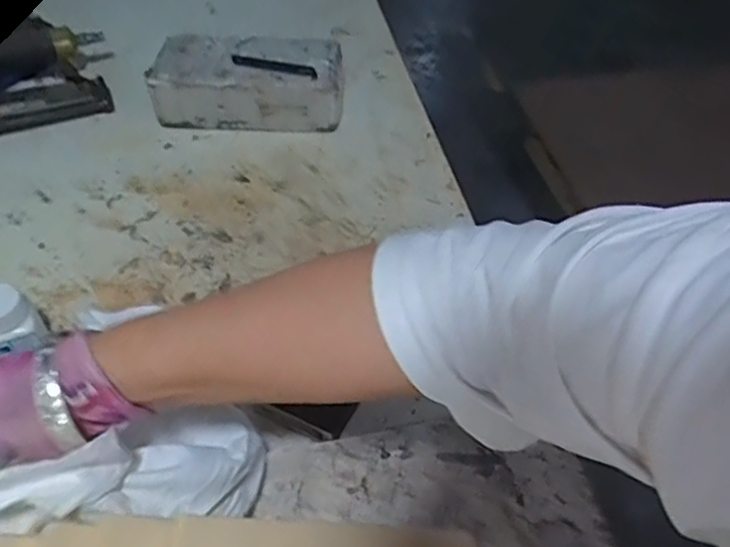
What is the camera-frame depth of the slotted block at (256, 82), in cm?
75.0
